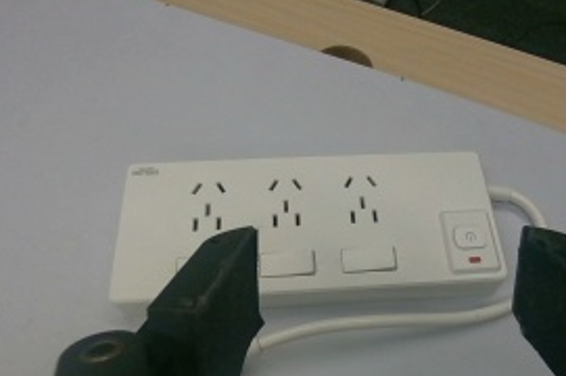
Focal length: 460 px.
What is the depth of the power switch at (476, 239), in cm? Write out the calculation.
True size ≈ 2.9 cm
Edge pixels: (445, 246), (494, 236)
Size in pixels = sqrt((494 - 445)^2 + (246 - 236)^2) = 50 px
Depth = focal length * true size / size in pixels = 460 * 2.9 / 50 = 26.7 cm
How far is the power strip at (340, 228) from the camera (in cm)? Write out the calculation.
True size ≈ 21.0 cm
Edge pixels: (117, 239), (493, 222)
Size in pixels = sqrt((493 - 117)^2 + (239 - 222)^2) = 376 px
Depth = focal length * true size / size in pixels = 460 * 21.0 / 376 = 25.7 cm
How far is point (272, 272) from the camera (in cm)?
24.1
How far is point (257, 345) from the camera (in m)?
0.226
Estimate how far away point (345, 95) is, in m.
0.331
